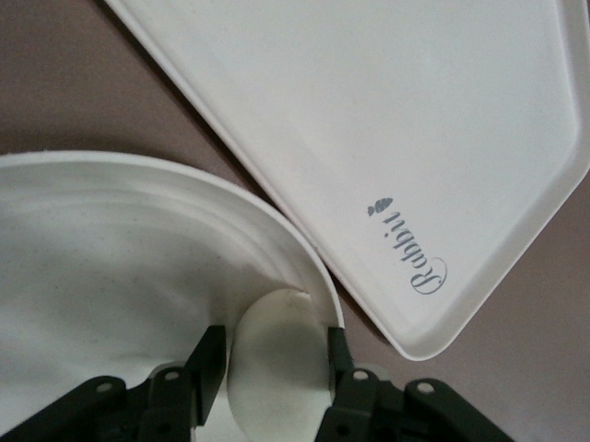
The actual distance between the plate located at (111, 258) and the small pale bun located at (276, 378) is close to 7.6 cm.
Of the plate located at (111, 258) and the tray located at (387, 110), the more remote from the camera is the tray.
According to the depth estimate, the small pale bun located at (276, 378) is 13.8 cm from the camera.
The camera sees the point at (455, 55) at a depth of 18.4 cm.
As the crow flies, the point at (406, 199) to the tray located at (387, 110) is 4.9 cm.
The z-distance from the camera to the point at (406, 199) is 19.4 cm.
